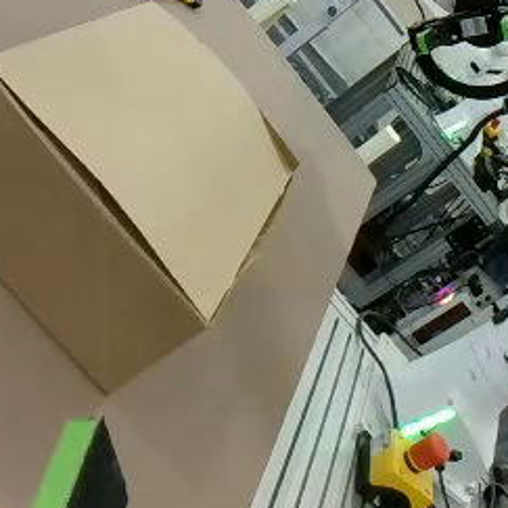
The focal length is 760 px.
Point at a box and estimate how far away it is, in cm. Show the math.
Location: (107, 166)
Edge pixels: (6, 53), (224, 296)
Size in the image = √((224 − 6)² + (296 − 53)²) = 326 px
Real size ≈ 17.7 cm
Depth = focal length × real size / size in the image = 760 × 17.7 / 326 = 41.3 cm
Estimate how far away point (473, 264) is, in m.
2.820
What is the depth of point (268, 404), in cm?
54.6
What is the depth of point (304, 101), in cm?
104.8
